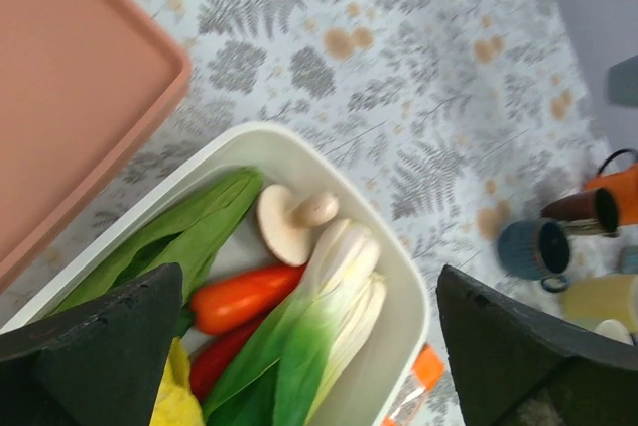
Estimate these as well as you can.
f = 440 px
How broad is the blue mug at column 534, row 247?
Answer: It measures about 9.7 centimeters.
Check which of the blue mug at column 534, row 247 and the orange mug at column 635, row 185 is farther from the camera.
Answer: The orange mug, I'd say.
Of the pink tray and the yellow mug at column 623, row 298, which has the smaller depth?
Answer: The pink tray is closest.
